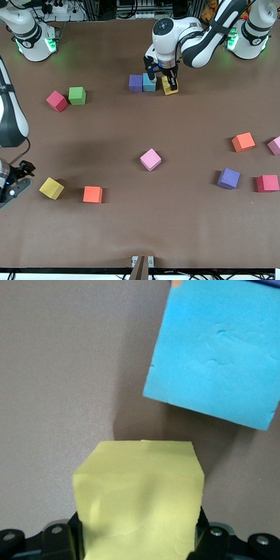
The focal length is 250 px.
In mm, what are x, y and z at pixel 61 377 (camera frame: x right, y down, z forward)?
(-55, -30, 177)

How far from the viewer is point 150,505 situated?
0.117 metres

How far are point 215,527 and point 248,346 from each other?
0.084 metres

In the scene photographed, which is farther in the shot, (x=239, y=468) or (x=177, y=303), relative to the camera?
(x=239, y=468)

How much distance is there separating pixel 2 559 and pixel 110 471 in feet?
0.176

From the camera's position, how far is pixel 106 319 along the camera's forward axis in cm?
16.2

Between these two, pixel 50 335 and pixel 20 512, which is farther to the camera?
pixel 20 512

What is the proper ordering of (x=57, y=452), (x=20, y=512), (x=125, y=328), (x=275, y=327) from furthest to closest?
(x=20, y=512), (x=57, y=452), (x=125, y=328), (x=275, y=327)

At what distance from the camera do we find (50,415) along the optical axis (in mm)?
187

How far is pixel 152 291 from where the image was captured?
0.154 metres

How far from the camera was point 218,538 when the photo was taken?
10.5 cm

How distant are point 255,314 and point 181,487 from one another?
0.084 m

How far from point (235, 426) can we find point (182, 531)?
0.088 meters

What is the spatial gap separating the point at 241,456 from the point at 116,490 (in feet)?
0.348

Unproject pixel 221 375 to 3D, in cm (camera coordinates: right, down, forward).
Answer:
(3.7, -2.0, 10.9)

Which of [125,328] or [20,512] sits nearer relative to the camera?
[125,328]

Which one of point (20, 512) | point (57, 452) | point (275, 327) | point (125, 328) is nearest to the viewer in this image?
point (275, 327)

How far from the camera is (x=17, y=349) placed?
175 mm

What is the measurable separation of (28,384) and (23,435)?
1.60 inches

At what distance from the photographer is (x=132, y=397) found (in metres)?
0.174

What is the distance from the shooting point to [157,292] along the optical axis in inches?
6.04

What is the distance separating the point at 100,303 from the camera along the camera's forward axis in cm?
16.0

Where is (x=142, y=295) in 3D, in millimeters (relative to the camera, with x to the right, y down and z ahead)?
(2, -79, 155)
